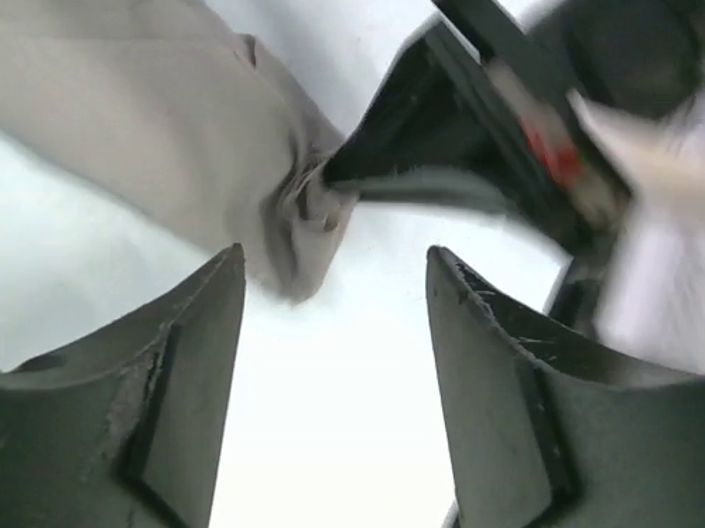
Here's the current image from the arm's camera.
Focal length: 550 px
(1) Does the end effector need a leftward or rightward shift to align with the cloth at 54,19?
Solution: left
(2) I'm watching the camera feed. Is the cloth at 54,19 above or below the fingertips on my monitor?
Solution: above
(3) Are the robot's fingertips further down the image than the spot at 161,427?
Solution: no
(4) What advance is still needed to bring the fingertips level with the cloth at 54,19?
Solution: 3.5in
